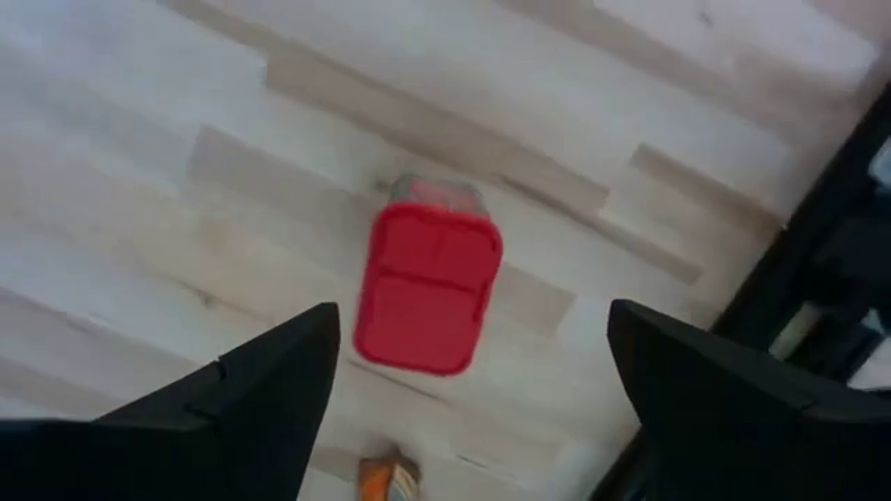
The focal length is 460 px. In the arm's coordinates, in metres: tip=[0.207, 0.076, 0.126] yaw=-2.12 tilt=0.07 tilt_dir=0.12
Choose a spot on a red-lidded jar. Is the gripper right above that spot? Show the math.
Red-lidded jar: pixel (428, 287)
Where the gripper would land: (478, 253)
Gap right in the image ≈ -0.019 m
Gap up in the image ≈ -0.014 m
Image right, in the arm's axes = (cos(yaw), sin(yaw)) = (cos(-2.12), sin(-2.12)) = (-0.522, -0.853)
Image up, in the arm's axes = (-sin(yaw), cos(yaw)) = (0.853, -0.522)
Move = gap right × image right + gap up × image up = -0.019 × (-0.522, -0.853) + (-0.014) × (0.853, -0.522) = (-0.002, 0.024) m
Goal = tip + move = (0.207, 0.076) + (-0.002, 0.024) = (0.205, 0.100) m
Distance to move = √((-0.002)² + 0.024²) = 0.024 m
Lined up (within 0.02 m)? 0.024 ≥ 0.02, so no
